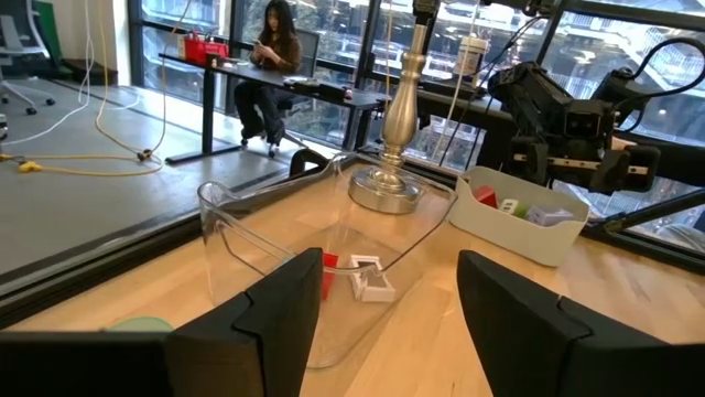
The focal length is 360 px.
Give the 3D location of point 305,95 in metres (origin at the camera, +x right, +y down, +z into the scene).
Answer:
(-0.303, -0.646, 2.163)

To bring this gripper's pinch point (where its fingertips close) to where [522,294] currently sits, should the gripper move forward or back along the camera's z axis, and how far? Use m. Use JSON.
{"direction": "back", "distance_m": 0.035}

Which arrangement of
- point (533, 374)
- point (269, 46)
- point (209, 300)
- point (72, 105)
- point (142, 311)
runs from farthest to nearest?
point (72, 105) > point (269, 46) > point (209, 300) > point (142, 311) > point (533, 374)

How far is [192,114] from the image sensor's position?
3.918 m

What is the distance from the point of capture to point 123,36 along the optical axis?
163.54 inches

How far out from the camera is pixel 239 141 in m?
3.492

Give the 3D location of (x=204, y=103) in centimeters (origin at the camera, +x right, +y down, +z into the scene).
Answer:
(-122.1, -79.7, 286.5)

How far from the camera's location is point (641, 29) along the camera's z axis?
2473 millimetres

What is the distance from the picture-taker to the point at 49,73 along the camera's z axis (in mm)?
3811

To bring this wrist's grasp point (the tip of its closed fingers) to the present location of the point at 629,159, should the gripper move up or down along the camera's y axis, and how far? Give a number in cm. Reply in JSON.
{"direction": "up", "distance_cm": 7.7}

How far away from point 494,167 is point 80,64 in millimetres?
4809

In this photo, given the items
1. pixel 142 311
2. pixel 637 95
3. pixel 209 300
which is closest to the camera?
pixel 142 311

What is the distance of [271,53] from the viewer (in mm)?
2915

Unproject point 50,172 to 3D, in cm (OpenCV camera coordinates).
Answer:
(-192.7, -18.5, 222.4)

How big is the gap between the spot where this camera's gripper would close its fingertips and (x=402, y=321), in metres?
0.272

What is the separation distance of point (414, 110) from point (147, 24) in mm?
4721

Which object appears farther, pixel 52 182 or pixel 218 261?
pixel 52 182

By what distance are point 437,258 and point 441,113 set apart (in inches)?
30.86

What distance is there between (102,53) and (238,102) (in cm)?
230.5

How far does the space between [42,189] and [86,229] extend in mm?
578

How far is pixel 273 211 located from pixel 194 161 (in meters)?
2.629

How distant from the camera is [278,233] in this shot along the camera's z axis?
46.8cm

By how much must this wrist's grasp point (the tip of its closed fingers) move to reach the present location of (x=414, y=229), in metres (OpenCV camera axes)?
(0.083, 0.025, 0.452)

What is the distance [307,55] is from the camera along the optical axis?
10.379ft

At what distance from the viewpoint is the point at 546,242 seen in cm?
51.7

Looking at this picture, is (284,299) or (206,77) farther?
(206,77)

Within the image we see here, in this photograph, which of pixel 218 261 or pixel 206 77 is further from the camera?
pixel 206 77
